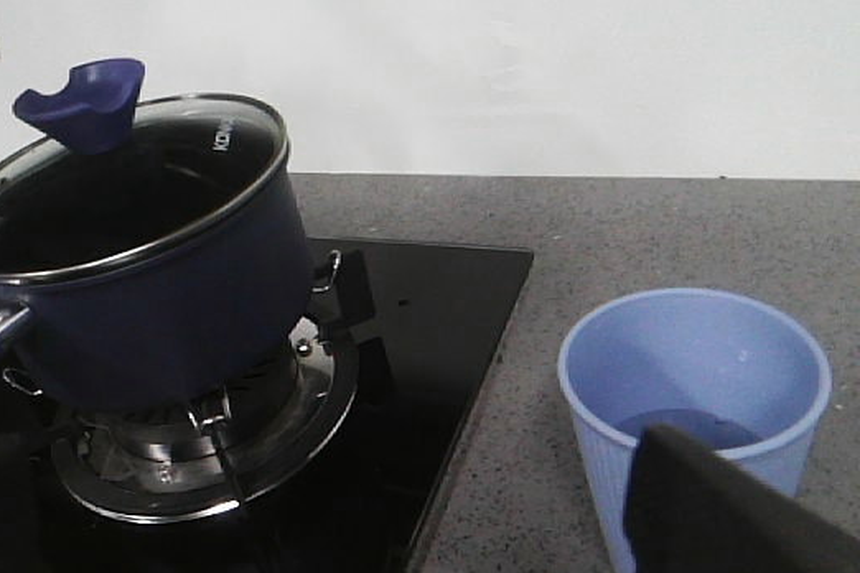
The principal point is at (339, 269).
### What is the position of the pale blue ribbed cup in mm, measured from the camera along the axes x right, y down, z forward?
(135, 32, 309)

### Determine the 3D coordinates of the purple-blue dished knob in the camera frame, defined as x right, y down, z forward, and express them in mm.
(-112, -68, 362)

